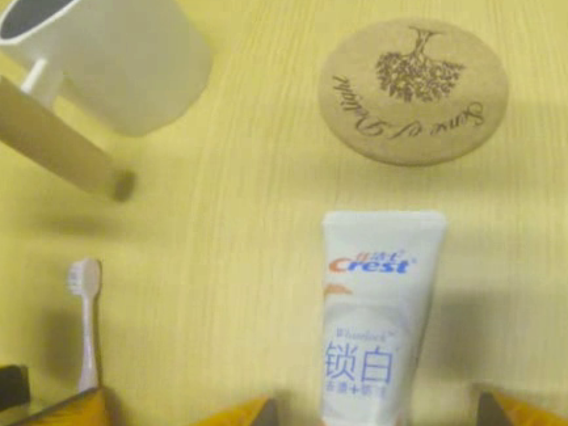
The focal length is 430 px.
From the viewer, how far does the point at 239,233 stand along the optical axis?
18.6 centimetres

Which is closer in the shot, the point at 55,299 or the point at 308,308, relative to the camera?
the point at 308,308

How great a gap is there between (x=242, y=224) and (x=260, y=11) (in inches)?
5.91

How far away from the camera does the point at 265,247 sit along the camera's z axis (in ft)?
0.592

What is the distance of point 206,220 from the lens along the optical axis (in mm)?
193

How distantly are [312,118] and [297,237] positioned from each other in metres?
0.064

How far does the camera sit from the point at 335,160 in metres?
0.184

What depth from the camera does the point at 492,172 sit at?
162 mm

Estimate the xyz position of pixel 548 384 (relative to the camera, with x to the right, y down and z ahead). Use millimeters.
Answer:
(98, 73, 128)

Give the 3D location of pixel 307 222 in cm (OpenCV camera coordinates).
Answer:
(1.0, 0.4, 17.8)

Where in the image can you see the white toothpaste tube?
(367, 367)

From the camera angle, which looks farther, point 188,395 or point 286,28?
point 286,28

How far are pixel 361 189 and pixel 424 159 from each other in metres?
0.030

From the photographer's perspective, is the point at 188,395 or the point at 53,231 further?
the point at 53,231

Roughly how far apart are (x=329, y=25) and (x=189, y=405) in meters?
0.224

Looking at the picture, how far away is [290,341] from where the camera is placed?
0.165m

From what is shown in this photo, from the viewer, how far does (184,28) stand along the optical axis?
0.198 metres

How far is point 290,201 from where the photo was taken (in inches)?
7.24
